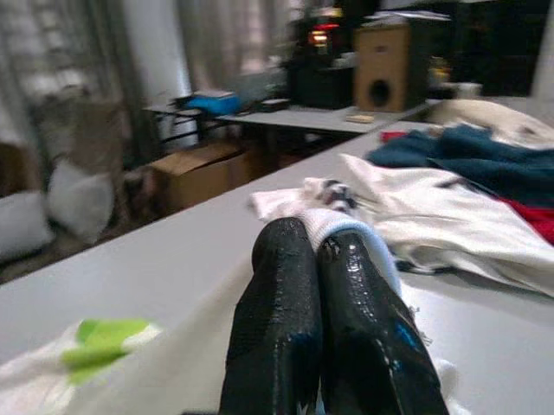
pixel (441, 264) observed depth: 0.487 m
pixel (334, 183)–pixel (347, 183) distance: 0.044 m
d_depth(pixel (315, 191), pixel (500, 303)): 0.256 m
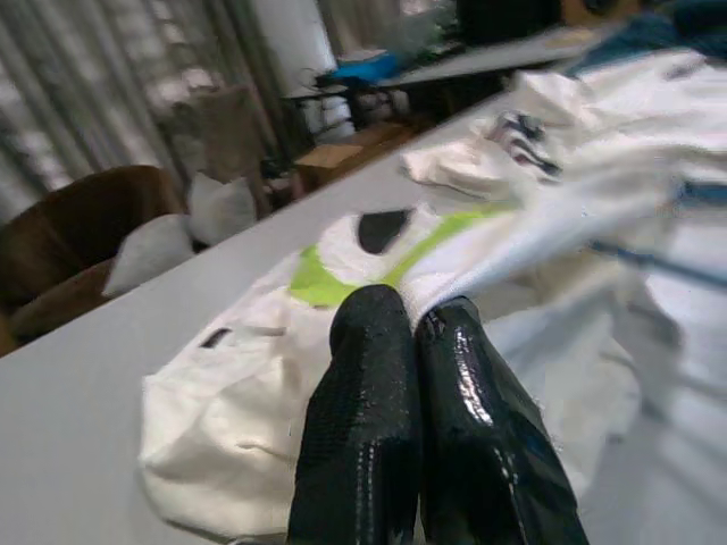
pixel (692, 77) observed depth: 0.476 m
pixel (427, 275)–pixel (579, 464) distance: 0.189 m
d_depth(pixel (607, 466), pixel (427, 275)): 0.136 m
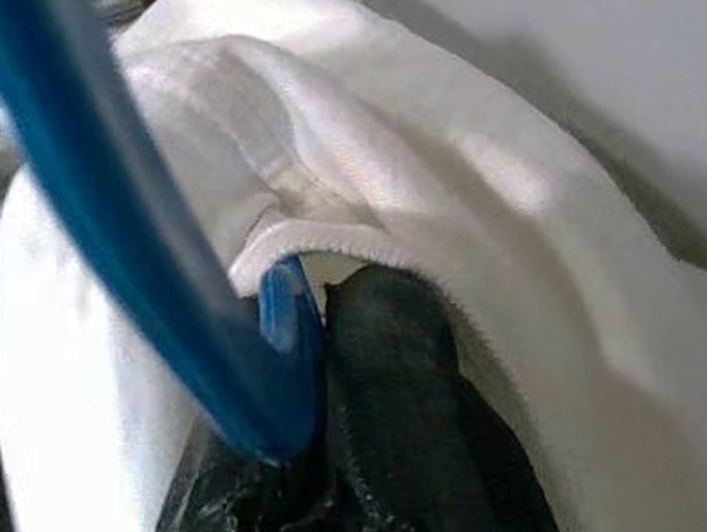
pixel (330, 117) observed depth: 0.122 m
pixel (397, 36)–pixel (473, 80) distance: 0.025 m
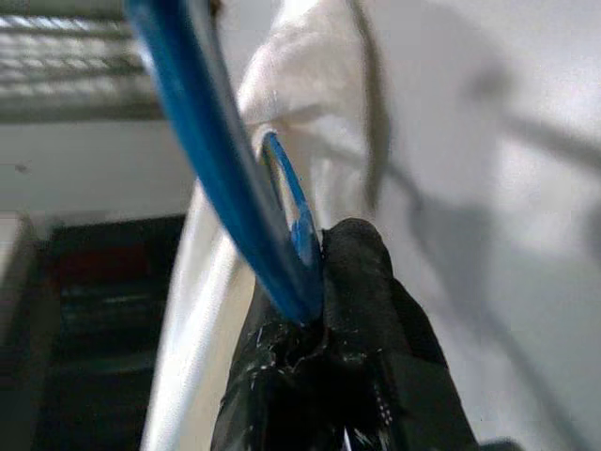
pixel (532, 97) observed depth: 0.148 m
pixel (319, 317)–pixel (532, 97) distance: 0.137 m
